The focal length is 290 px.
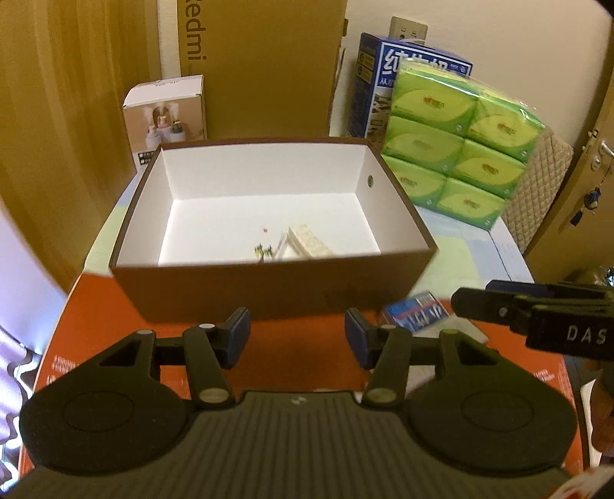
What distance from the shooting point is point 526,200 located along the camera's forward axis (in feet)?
2.27

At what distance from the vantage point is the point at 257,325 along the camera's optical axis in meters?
0.34

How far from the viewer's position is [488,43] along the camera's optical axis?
0.44 meters

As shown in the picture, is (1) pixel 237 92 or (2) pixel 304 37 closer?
(2) pixel 304 37

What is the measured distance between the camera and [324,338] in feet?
1.09

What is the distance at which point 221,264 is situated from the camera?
9.68 inches

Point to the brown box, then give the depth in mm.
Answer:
[268,282], 274 mm

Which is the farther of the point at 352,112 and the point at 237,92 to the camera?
the point at 352,112

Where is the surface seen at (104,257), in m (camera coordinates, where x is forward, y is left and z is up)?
(0.380, 0.309, -0.021)

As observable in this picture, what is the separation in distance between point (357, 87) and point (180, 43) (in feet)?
1.21

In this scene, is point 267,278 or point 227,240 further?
point 227,240

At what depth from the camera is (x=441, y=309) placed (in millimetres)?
332

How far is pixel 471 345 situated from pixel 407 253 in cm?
20.5

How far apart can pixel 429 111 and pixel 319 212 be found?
0.25m

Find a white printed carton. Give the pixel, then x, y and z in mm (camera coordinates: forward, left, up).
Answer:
(268, 251), at (380, 40, -10)

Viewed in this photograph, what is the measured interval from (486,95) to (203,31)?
0.50 metres

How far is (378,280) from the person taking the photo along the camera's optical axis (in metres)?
0.30

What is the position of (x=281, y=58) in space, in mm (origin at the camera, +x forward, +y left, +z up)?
(439, 31, 333)

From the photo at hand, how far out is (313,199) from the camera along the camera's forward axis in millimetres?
501
